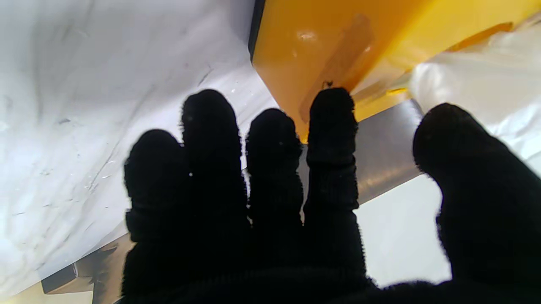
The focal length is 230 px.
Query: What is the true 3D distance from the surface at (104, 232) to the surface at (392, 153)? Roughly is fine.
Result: About 57 centimeters, straight-line.
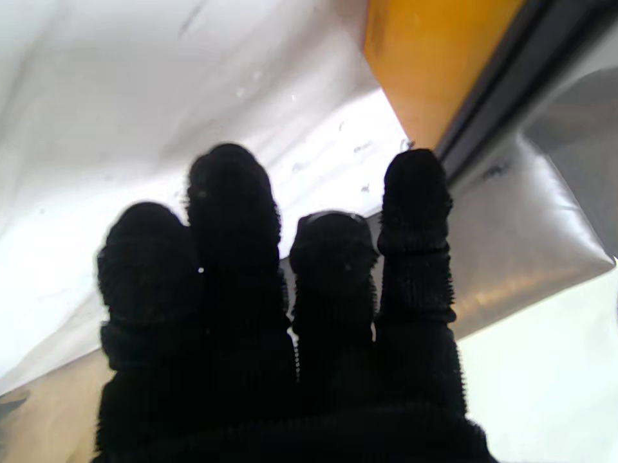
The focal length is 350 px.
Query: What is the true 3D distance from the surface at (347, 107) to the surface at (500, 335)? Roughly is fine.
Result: About 35 centimeters, straight-line.
